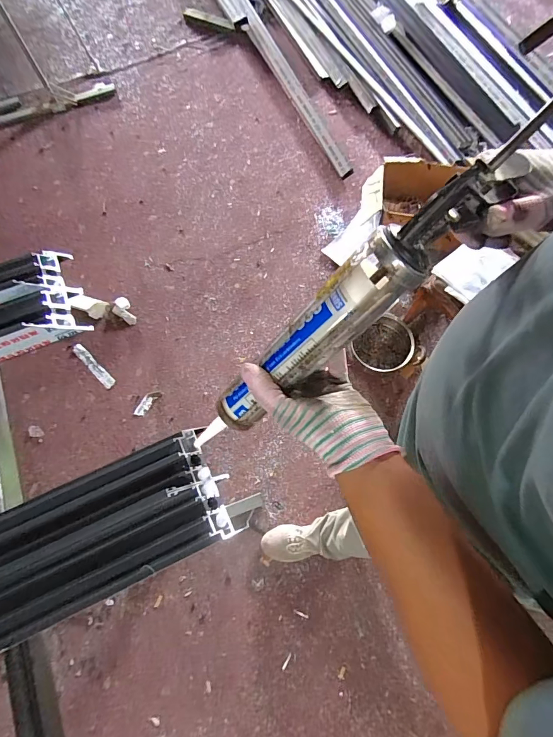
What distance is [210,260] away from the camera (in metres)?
1.632

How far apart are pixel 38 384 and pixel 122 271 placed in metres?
0.546

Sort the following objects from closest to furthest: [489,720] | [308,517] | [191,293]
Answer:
[489,720], [308,517], [191,293]

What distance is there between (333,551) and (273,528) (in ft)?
0.805

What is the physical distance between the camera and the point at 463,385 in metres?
0.289

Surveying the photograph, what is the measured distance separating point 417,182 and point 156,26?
66.60 inches

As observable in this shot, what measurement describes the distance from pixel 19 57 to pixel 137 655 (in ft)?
9.096

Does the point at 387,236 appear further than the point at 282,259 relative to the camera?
No

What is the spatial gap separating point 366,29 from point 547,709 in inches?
108.30

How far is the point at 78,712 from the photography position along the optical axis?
109.9cm

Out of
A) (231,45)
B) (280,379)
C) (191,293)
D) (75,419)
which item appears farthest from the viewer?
(231,45)

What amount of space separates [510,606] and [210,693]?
118.5 cm

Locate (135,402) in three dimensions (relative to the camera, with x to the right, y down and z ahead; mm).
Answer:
(-512, 124, 1421)

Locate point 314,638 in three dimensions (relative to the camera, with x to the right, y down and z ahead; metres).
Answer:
(0.117, 0.834, 1.174)

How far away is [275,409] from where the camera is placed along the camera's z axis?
34.8cm

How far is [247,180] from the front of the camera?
1793 millimetres

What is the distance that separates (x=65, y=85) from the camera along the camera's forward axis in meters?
1.994

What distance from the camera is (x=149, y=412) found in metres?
1.416

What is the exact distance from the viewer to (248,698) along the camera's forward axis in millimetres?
1111

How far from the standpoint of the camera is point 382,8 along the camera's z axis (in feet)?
6.869

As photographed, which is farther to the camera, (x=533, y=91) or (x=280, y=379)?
(x=533, y=91)

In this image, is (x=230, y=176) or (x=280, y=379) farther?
(x=230, y=176)

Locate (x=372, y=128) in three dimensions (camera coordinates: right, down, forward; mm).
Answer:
(469, -1170, 1904)
